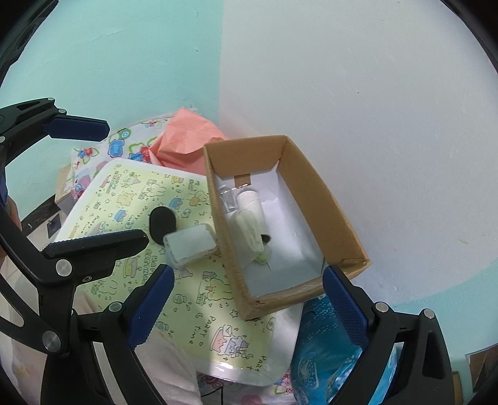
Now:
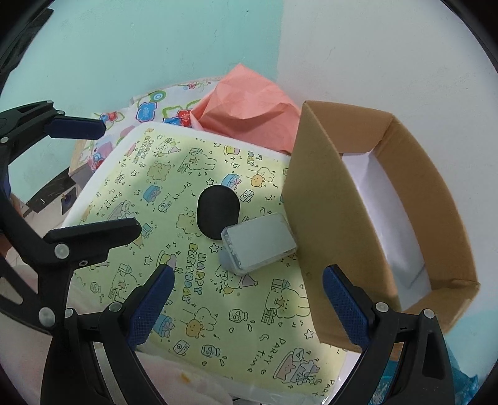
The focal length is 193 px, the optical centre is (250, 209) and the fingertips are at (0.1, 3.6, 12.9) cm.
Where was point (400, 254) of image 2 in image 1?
[309, 247]
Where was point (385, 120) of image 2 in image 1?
[279, 141]
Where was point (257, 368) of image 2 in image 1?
[196, 340]
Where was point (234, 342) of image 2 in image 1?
[177, 319]
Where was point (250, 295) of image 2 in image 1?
[187, 283]
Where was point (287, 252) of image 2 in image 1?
[208, 250]
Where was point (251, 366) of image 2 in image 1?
[191, 339]
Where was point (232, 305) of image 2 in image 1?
[175, 291]
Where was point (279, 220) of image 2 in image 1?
[204, 228]
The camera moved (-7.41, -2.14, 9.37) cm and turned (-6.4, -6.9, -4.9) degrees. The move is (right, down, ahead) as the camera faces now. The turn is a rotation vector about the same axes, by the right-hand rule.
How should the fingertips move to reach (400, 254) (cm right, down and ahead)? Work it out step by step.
In image 1: (309, 247)
Lens distortion: too large to triangulate
Depth ≈ 20.2 cm
Right of the camera ≈ 21.0 cm
Down from the camera ≈ 6.2 cm
Offset = (right, down, depth) - fingertips = (21.0, 6.2, 20.2) - (0.1, 3.6, 12.9) = (20.9, 2.6, 7.3) cm
Between the fingers? no
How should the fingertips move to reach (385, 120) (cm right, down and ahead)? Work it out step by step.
In image 1: (279, 141)
Lens distortion: too large to triangulate
Depth ≈ 15.1 cm
Right of the camera ≈ 14.5 cm
Down from the camera ≈ -9.5 cm
Offset = (right, down, depth) - fingertips = (14.5, -9.5, 15.1) - (0.1, 3.6, 12.9) = (14.4, -13.1, 2.2) cm
Between the fingers? no
